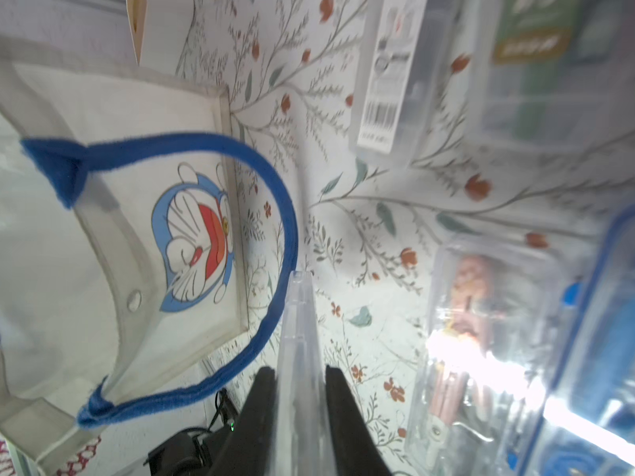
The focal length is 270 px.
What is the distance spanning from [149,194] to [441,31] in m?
0.234

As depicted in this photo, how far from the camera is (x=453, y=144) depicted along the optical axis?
5.46 inches

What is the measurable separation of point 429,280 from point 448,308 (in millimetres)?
17

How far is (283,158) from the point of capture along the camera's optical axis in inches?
10.05

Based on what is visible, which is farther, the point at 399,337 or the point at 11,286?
the point at 11,286

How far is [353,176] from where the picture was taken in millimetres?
192

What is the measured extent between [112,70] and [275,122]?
135 mm

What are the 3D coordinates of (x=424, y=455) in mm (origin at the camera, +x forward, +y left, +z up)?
(185, -71, -136)

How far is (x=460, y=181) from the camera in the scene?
0.139 metres

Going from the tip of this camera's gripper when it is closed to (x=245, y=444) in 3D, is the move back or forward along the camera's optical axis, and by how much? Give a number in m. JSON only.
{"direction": "back", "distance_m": 0.033}

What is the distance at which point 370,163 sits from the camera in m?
0.179

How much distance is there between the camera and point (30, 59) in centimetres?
15.2

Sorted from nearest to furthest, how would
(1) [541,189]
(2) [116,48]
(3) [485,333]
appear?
(1) [541,189] < (3) [485,333] < (2) [116,48]

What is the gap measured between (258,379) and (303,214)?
0.172 meters

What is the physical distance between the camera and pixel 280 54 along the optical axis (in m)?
0.233

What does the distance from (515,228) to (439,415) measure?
0.117 m

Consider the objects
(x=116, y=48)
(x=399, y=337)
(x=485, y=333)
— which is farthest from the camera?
(x=116, y=48)

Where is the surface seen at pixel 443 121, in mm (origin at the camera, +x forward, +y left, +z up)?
(141, -64, 56)

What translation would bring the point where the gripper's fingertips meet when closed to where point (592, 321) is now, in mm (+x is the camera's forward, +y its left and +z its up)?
(6, -103, 22)

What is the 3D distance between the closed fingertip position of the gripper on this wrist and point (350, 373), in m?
0.151

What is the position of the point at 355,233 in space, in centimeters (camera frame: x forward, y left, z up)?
(20.1, -2.7, 0.4)

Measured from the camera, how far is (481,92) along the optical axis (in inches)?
4.83

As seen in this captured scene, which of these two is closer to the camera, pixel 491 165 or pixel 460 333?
pixel 491 165

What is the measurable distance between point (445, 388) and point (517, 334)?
0.185 ft

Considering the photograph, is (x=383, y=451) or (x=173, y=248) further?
(x=173, y=248)

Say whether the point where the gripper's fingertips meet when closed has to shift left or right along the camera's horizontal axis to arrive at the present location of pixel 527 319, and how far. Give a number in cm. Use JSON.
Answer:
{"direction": "right", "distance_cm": 10.0}

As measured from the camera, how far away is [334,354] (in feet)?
0.806
